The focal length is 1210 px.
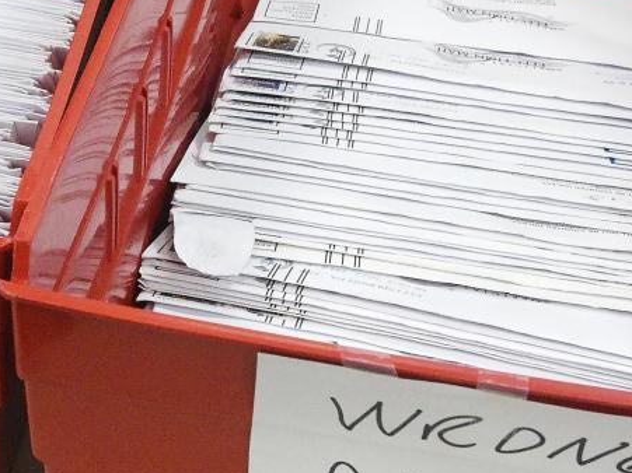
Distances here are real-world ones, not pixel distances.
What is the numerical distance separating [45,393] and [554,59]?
526mm

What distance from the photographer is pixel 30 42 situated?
0.74 m

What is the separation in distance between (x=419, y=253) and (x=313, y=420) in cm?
24

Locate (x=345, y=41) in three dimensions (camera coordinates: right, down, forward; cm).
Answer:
(2, -14, 91)

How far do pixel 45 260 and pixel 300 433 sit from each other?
0.14m

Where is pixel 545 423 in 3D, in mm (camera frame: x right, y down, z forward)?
(90, 75, 505)

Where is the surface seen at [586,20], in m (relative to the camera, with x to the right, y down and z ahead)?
(0.20, -0.17, 0.99)

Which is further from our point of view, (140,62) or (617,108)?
(617,108)

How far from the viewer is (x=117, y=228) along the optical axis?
2.27 ft

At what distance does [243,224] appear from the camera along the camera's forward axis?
2.41 feet

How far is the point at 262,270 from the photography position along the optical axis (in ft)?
2.33

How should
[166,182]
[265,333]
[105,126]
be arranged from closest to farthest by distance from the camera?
[265,333] < [105,126] < [166,182]

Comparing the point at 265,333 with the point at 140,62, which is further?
the point at 140,62

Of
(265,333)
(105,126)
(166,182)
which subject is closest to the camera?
(265,333)

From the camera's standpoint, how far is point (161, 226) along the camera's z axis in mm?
790

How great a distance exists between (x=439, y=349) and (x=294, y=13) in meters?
0.36

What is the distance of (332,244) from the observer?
74 cm

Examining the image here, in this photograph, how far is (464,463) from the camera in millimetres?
532

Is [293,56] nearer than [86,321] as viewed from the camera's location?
No

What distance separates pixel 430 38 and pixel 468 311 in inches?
12.0

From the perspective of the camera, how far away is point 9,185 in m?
0.62

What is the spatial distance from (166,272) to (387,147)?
192mm

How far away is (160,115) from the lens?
0.78m
